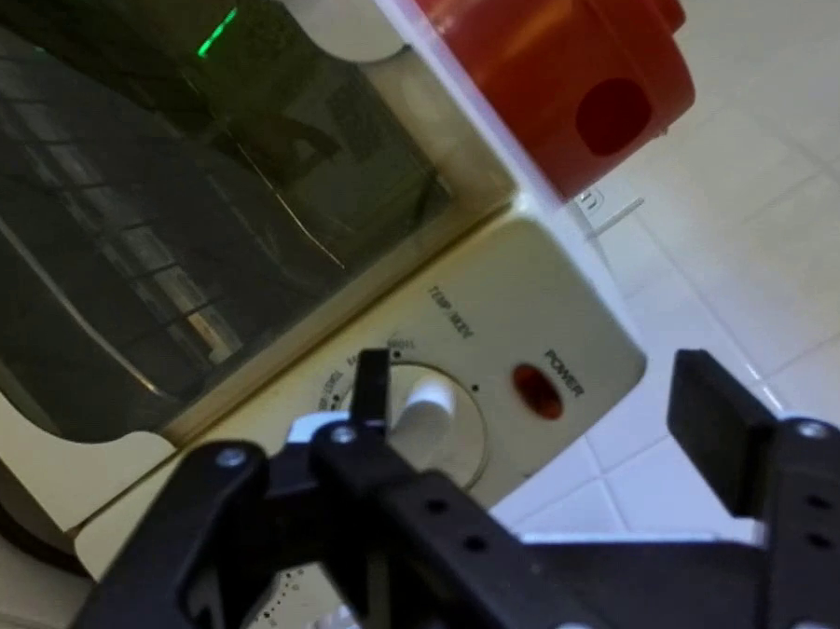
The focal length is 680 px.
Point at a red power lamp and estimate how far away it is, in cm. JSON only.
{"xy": [538, 391], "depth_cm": 17.4}
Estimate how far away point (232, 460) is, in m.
0.111
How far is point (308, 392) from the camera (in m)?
0.175
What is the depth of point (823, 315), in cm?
39.5
